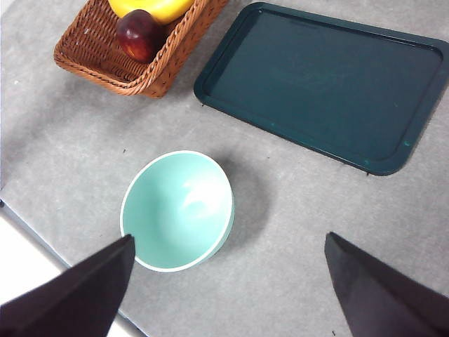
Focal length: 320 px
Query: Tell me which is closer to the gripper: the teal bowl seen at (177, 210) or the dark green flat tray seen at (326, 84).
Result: The teal bowl
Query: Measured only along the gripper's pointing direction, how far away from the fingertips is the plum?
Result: 0.341 m
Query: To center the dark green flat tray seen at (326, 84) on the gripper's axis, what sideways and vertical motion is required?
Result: 0.109 m to the right and 0.030 m up
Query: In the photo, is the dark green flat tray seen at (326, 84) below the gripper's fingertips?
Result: No
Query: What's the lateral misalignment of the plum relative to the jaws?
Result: 0.117 m to the left
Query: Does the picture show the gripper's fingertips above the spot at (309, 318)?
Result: Yes
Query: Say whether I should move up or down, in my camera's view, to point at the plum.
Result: Up
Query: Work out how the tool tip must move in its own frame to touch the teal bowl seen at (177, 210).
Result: 0.062 m to the left, 0.106 m down and 0.218 m forward
